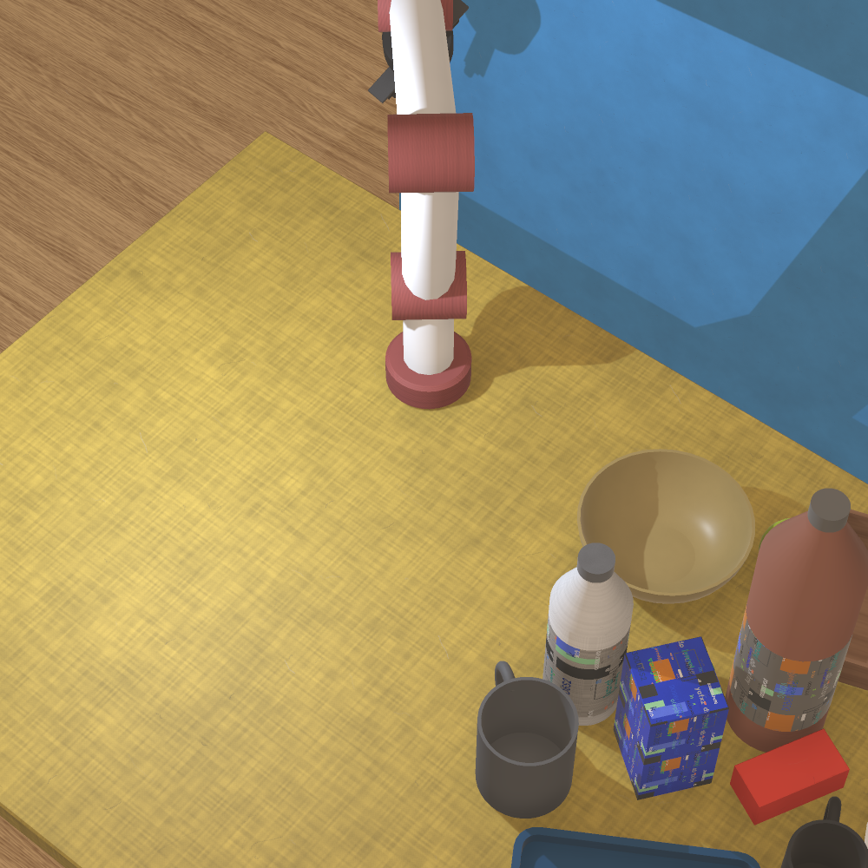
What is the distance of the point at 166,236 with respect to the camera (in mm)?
2116

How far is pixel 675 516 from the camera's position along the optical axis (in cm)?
189.6

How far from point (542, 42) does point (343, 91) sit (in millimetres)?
968

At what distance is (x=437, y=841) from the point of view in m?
1.705

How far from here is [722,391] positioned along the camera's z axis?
7.863 ft

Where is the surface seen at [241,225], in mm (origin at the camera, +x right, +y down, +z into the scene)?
(-200, -217, 2125)

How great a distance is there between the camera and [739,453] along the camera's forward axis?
1.948m

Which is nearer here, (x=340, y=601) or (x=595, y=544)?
(x=595, y=544)

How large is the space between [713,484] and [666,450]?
0.054m

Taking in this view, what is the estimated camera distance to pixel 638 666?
1.656m

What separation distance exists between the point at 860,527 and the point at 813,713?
23.5 cm

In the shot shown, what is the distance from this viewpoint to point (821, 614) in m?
1.574

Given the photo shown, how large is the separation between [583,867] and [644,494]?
374mm

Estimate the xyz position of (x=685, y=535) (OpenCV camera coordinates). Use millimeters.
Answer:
(232, 94, 1886)

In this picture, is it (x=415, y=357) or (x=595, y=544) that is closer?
(x=595, y=544)

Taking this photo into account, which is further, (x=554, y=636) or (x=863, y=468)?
(x=863, y=468)

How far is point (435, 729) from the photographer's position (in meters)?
1.768
